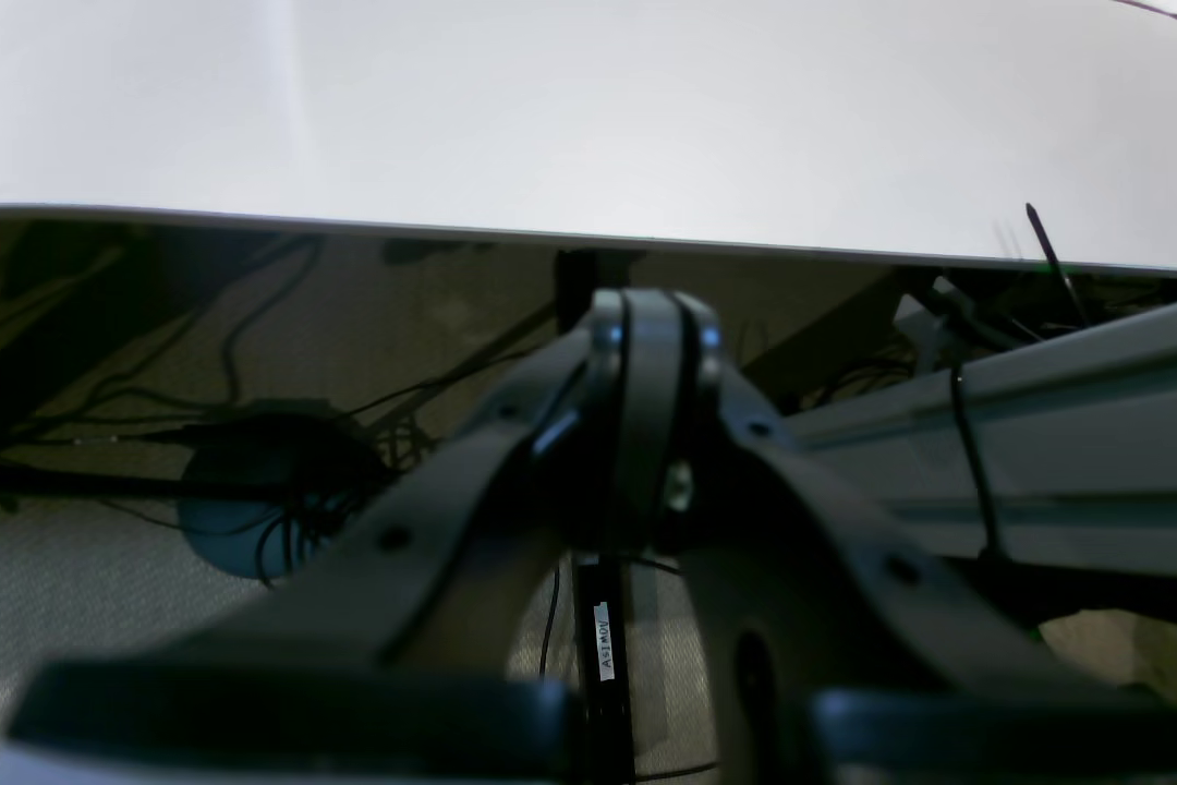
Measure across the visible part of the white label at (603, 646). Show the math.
Real span ≈ 10.4 cm
Edges: (599, 604), (607, 679)
Span in pixels = √((607 − 599)² + (679 − 604)²) = 75 px
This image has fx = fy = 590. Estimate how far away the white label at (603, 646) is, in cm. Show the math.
Depth = focal length × real span / span in pixels = 590 × 10.4 / 75 = 81.8 cm
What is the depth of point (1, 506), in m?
0.772
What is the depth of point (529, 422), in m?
0.086
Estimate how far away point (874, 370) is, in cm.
105.9
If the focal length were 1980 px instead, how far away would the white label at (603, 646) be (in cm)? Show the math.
Depth = focal length × real span / span in pixels = 1980 × 10.4 / 75 = 274.6 cm
